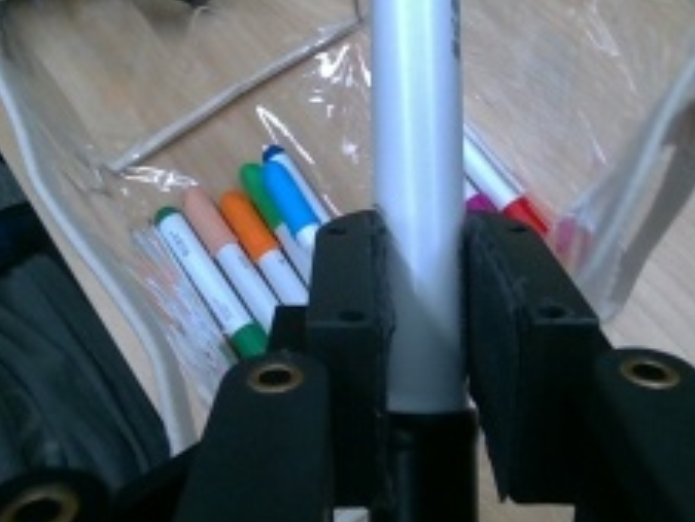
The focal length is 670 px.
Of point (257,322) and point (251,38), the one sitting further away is point (251,38).
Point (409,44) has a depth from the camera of 0.118 m.
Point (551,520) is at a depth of 0.322 m.
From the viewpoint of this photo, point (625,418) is 0.063 m away.
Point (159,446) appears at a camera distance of 0.396 m.
